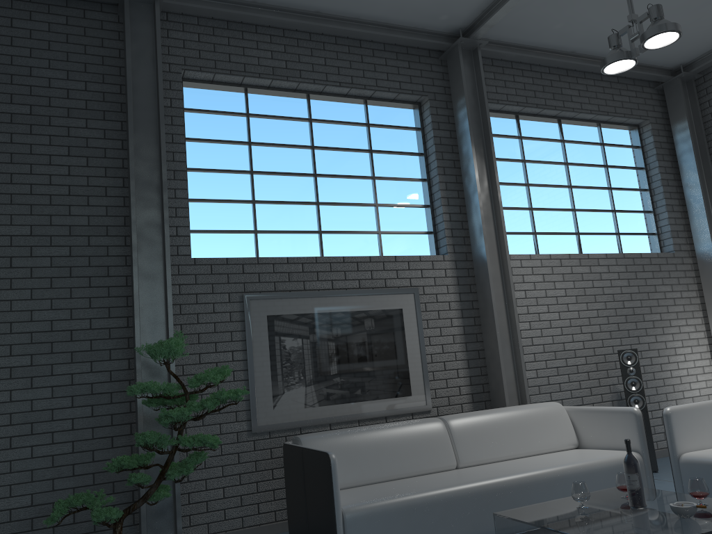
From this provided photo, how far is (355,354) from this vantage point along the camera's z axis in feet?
15.9

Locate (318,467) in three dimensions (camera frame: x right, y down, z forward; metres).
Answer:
(-0.21, 1.09, 3.36)

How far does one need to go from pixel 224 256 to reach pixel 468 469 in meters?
2.38

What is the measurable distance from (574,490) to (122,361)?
2.94 metres

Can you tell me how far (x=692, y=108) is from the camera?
265 inches

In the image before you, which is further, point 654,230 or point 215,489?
point 654,230

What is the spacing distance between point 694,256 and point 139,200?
5661 mm

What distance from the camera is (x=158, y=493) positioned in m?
3.31

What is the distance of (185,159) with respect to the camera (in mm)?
4637

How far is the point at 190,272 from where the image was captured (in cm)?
449

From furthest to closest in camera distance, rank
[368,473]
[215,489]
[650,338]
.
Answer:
1. [650,338]
2. [215,489]
3. [368,473]

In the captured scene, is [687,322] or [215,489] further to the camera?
[687,322]

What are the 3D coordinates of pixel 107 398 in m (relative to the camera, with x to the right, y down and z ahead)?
(-1.66, 0.87, 4.11)

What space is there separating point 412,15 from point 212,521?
14.0ft

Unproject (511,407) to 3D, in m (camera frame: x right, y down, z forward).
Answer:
(1.15, 1.04, 4.55)

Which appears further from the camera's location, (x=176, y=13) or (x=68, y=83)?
(x=176, y=13)

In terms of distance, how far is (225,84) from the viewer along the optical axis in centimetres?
505

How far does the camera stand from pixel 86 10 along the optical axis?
15.0 ft

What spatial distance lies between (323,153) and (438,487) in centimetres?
300

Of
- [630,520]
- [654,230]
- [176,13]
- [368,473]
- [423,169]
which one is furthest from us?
[654,230]

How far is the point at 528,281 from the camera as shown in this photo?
18.6ft

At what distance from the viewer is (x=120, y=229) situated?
14.3 ft

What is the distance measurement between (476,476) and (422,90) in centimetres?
347
